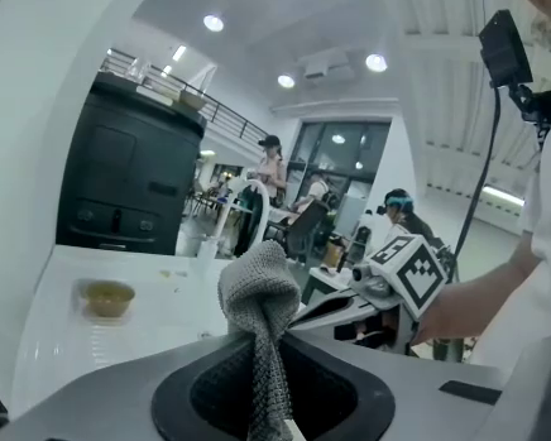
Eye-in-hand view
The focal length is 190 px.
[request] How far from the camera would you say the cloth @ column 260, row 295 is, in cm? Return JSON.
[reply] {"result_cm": 9.7}
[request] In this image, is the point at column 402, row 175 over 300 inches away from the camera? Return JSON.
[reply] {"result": false}
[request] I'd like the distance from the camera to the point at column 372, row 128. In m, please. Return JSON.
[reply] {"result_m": 4.657}
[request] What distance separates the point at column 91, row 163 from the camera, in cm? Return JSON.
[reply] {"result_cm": 47.3}
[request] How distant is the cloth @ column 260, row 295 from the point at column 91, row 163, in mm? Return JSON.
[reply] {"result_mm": 753}
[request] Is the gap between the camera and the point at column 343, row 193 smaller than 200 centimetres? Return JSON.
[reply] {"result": false}
